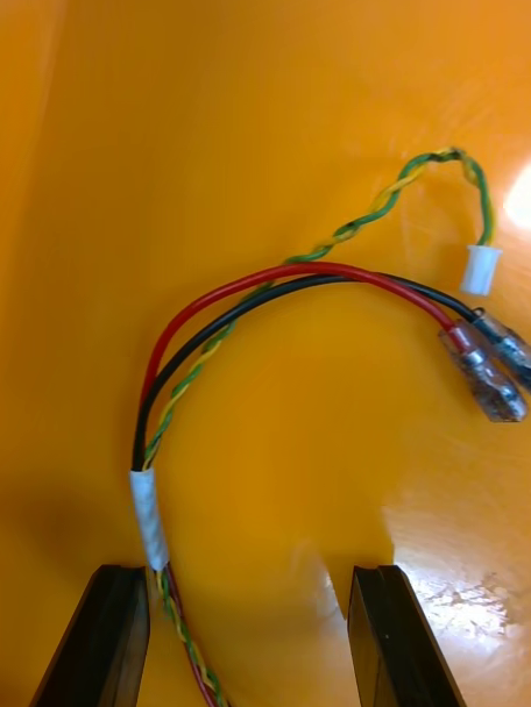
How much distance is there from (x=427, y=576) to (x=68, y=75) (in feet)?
0.394

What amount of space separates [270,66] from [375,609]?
0.324 feet

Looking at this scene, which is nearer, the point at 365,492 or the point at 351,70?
the point at 351,70

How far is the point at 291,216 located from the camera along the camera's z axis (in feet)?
0.261

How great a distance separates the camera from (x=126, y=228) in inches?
3.10

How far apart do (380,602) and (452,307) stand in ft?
0.193

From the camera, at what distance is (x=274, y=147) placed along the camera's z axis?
0.251 feet

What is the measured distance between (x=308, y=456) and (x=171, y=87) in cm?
7.1

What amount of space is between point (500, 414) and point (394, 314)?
0.028m

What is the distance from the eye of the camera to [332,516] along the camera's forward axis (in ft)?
0.319

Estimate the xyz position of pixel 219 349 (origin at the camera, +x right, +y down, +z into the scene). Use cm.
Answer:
(-0.9, -0.1, 8.6)

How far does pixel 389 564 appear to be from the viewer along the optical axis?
101 millimetres

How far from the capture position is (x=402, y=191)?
3.12 inches

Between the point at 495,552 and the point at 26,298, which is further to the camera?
the point at 495,552

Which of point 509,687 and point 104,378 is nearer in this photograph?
point 104,378

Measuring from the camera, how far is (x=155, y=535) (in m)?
0.091

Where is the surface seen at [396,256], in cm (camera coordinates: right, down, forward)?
(2.3, -1.7, 8.2)

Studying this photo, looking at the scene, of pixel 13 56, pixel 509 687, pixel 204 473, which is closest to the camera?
pixel 13 56

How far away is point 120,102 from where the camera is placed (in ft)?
0.241

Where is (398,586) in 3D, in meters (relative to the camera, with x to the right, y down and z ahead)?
(0.027, 0.048, 0.094)

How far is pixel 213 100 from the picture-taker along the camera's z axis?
7.4cm

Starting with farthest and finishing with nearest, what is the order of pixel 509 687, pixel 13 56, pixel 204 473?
pixel 509 687
pixel 204 473
pixel 13 56
